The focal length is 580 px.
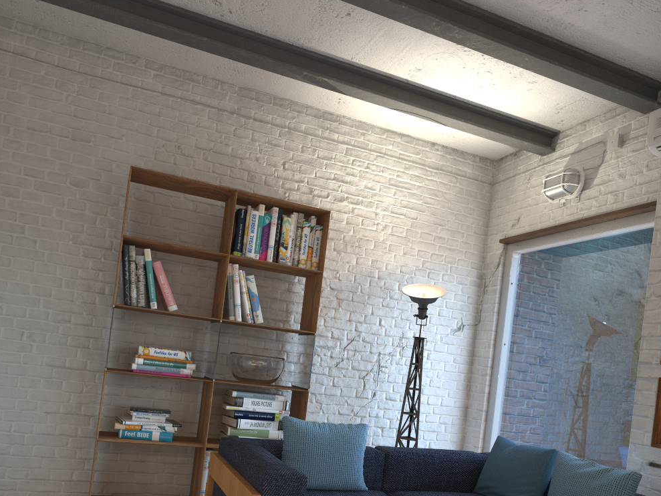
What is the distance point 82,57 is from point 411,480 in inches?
136

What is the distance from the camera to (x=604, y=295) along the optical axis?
3.87 meters

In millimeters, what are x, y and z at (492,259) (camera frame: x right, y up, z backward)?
(1362, -101, -4948)

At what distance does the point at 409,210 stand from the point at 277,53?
163 centimetres

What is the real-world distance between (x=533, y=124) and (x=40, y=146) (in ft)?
11.1

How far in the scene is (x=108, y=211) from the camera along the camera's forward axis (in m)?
4.01

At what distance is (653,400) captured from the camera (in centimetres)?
302

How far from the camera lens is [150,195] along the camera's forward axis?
413 cm

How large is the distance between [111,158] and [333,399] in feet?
7.57

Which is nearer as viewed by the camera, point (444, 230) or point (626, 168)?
point (626, 168)

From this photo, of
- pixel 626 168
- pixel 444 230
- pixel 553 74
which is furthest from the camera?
pixel 444 230

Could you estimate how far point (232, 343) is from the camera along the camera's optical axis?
4.17 m

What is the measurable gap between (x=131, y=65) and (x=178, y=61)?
1.03ft

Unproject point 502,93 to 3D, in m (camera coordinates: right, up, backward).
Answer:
(1.14, 1.00, -4.11)

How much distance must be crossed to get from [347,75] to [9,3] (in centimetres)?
207

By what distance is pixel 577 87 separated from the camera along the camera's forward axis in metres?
3.62

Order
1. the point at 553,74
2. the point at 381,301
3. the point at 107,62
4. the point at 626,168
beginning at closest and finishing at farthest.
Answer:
the point at 553,74 → the point at 626,168 → the point at 107,62 → the point at 381,301

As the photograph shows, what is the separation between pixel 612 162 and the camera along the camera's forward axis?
3973mm

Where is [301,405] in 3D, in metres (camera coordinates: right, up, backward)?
(-0.21, -1.09, -3.97)

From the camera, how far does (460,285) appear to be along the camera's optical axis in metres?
4.94

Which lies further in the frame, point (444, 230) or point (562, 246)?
point (444, 230)

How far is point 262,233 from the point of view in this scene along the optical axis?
4035 millimetres

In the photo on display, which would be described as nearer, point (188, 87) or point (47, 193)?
point (47, 193)
